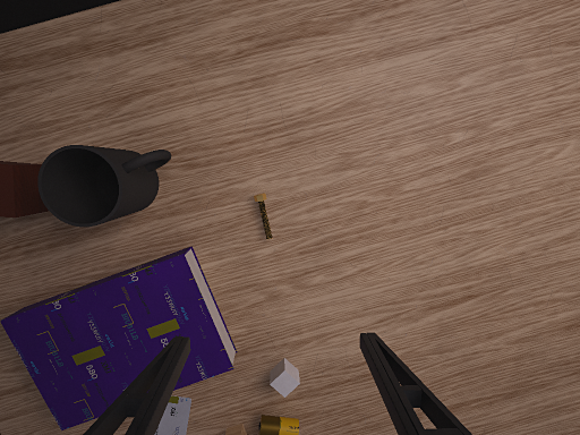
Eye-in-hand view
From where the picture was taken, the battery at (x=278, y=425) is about forty-one centimetres away.
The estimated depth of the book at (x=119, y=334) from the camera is thirty-seven centimetres.
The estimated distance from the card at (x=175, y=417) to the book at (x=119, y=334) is fifteen centimetres.
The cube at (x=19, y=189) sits thirty-three centimetres from the camera.
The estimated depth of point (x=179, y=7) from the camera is thirty-five centimetres.
